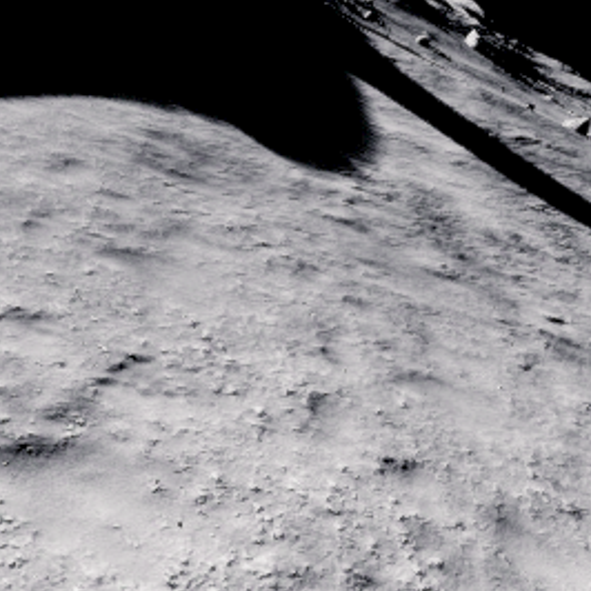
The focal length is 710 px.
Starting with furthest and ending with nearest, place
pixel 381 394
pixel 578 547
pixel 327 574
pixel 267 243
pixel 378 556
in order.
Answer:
pixel 267 243 > pixel 381 394 > pixel 578 547 > pixel 378 556 > pixel 327 574

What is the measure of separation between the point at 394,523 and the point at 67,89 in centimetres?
1132

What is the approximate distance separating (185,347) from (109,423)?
72.5 inches

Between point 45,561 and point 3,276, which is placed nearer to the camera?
point 45,561

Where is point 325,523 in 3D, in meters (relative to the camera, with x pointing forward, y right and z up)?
(6.42, 0.19, -1.93)

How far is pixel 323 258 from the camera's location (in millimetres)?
12597

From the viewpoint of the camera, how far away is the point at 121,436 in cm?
615

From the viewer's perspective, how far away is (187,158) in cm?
1404

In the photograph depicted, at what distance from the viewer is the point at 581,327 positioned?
17063mm

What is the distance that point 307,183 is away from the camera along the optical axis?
16.9 meters

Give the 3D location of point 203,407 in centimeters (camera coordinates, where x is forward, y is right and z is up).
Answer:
(709, -96, -110)

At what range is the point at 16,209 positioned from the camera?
8729 millimetres

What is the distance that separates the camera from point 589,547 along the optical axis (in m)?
8.32

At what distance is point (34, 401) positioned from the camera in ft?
19.8

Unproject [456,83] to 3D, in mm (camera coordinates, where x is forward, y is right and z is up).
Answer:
(44271, 9180, 12810)

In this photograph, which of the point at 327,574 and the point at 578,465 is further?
the point at 578,465

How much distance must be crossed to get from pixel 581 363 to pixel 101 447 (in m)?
10.8

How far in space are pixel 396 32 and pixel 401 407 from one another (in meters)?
76.1

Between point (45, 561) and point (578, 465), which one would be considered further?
point (578, 465)

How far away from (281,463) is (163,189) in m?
6.39

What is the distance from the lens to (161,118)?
15.8 meters

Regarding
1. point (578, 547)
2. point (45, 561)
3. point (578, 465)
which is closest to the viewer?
point (45, 561)

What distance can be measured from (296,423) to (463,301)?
301 inches
